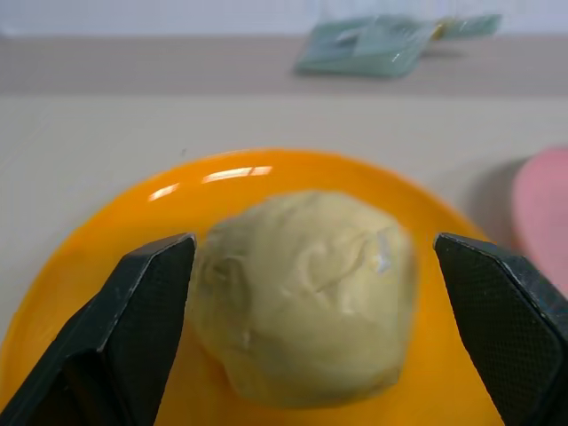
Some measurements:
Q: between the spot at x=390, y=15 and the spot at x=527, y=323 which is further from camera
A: the spot at x=390, y=15
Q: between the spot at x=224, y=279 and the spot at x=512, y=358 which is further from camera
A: the spot at x=224, y=279
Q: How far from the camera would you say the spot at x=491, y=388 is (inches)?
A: about 2.9 inches
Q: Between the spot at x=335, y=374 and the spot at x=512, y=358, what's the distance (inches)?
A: about 1.4 inches
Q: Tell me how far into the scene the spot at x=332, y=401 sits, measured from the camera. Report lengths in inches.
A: about 3.3 inches
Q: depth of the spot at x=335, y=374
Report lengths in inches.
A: about 3.2 inches
